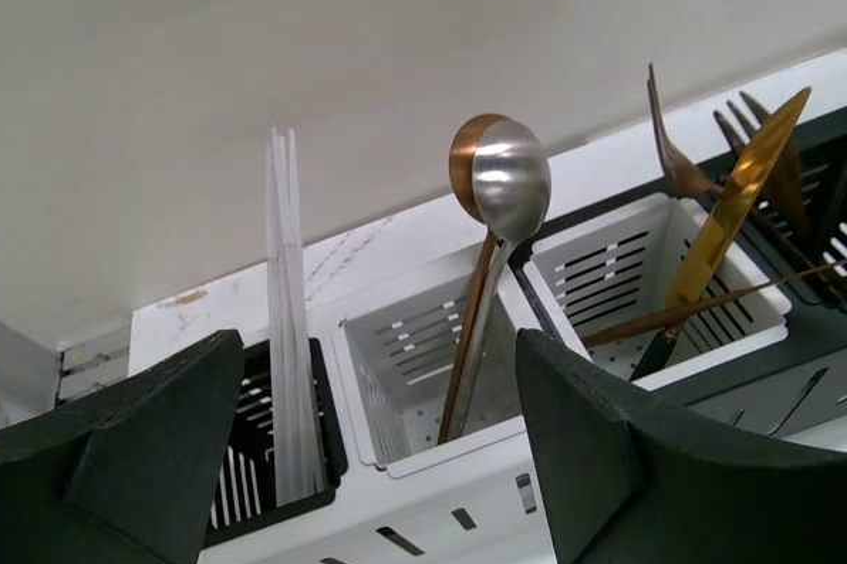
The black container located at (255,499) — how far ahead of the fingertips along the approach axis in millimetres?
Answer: 21 mm
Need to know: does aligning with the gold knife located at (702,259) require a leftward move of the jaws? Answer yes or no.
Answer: no
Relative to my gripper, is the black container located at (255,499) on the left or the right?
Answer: left
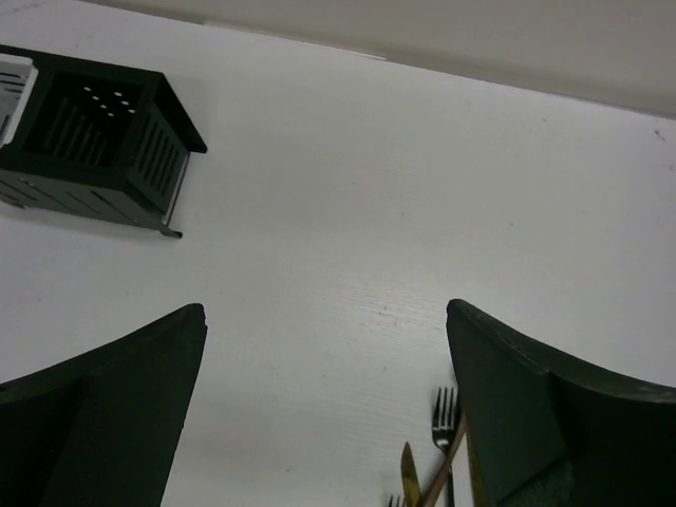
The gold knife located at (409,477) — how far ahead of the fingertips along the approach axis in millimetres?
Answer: 8 mm
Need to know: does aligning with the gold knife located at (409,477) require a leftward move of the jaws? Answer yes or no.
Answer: no
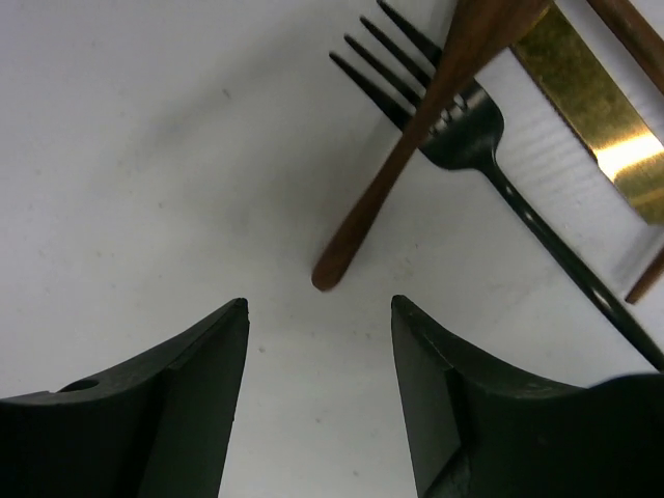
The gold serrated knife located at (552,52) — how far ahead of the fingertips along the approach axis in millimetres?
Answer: 35 mm
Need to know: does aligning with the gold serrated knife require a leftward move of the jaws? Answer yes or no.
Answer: no
